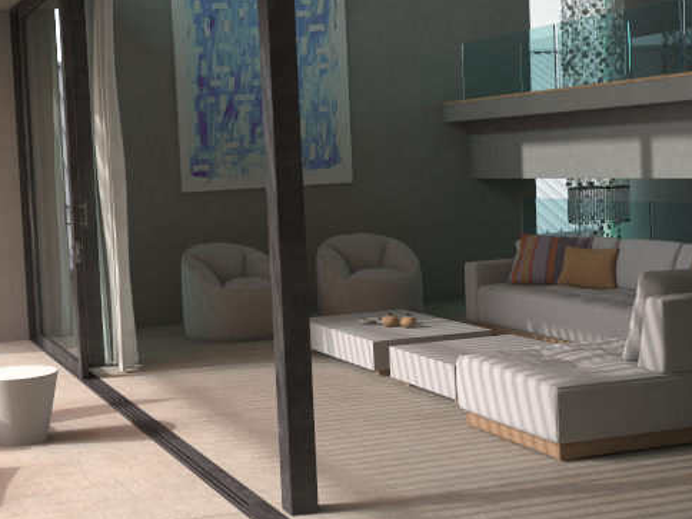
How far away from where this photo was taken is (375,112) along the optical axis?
12414mm

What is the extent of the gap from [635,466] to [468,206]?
22.8ft

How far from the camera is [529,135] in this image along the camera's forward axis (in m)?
11.8

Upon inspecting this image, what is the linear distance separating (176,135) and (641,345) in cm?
618

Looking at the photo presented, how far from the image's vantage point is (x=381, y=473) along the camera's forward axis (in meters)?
6.07

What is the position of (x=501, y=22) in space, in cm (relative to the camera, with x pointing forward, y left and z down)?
(1289, -154, -238)

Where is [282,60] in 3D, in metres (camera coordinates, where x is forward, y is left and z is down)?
(5.25, 0.27, -0.83)

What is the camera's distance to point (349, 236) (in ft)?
37.7

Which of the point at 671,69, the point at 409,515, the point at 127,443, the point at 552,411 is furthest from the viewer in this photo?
the point at 671,69

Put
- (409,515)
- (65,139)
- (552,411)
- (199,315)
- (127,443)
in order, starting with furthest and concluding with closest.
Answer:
(199,315)
(65,139)
(127,443)
(552,411)
(409,515)

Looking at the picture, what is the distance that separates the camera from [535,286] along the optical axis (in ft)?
33.5

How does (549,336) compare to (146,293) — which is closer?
(549,336)

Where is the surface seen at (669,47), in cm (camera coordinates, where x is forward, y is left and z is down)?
(975, -240, -158)

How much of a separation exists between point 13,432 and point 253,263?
4352mm

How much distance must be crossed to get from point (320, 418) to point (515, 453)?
1.38 meters

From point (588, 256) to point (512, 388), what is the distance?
12.3 feet

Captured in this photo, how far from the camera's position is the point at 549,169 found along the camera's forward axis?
11551 mm

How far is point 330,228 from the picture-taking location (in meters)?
12.3

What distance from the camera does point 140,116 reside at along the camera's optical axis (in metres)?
11.5

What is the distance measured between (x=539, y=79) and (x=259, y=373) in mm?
4165

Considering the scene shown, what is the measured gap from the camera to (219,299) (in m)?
10.4

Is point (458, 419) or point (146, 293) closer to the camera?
point (458, 419)
